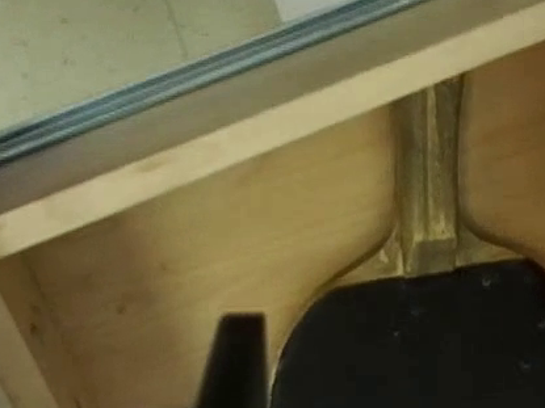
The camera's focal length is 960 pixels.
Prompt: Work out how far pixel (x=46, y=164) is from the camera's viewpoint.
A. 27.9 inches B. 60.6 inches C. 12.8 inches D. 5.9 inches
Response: C

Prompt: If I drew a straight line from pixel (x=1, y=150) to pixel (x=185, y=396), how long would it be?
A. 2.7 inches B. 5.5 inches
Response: B

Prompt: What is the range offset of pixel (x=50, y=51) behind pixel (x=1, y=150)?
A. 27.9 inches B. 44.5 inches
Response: A

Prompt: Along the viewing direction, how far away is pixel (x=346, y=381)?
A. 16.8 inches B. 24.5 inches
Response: A

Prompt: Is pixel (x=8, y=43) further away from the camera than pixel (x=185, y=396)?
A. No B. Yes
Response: B

